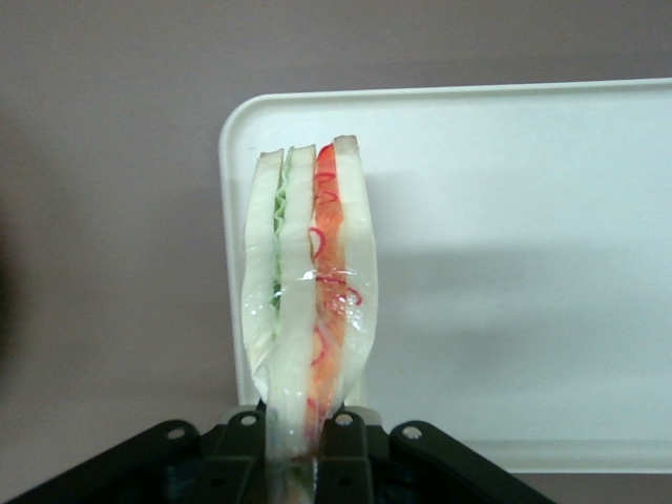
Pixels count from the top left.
Of the two, the surface at (348, 416) and the surface at (331, 122), the one nearest the camera is the surface at (348, 416).
The surface at (625, 358) has a depth from the camera of 0.284 meters.
In the real scene, the surface at (331, 122) and the surface at (181, 40) are separated by 0.112 meters, point to point.
The distance from the surface at (379, 247) to the surface at (348, 416) is 0.168 meters.
The distance separating the surface at (379, 345) and the surface at (602, 67) is roughly 0.230 meters.
From the look of it, the surface at (181, 40) is 0.264 meters from the camera.
